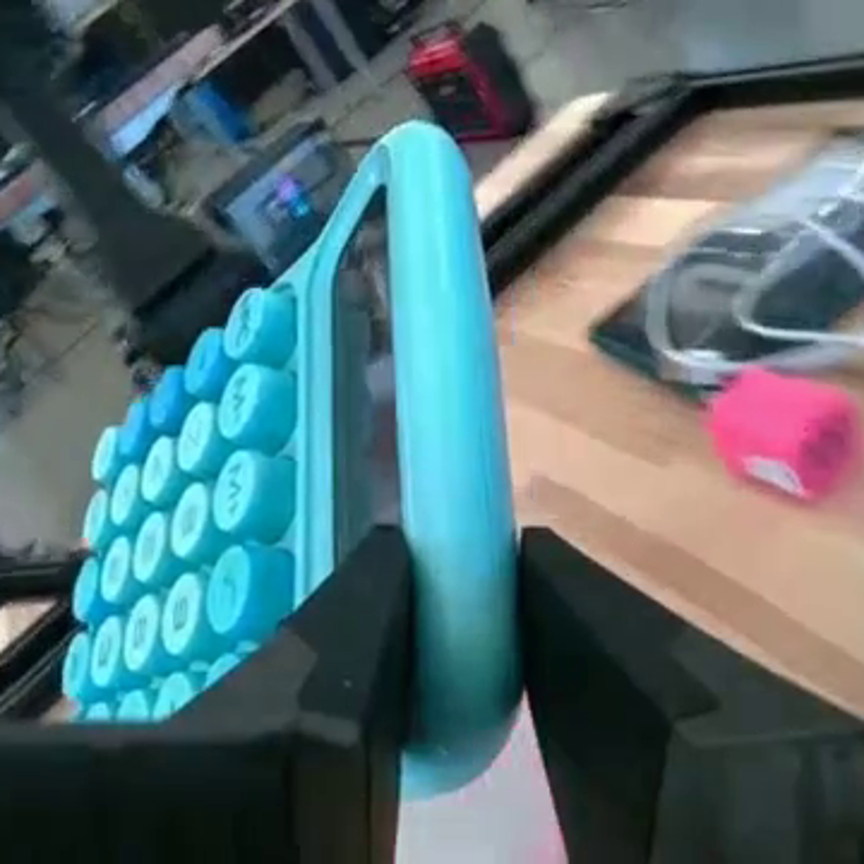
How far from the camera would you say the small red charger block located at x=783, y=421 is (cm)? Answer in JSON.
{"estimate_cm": 27.0}
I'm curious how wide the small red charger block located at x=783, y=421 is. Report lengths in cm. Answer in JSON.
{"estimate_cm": 5.4}
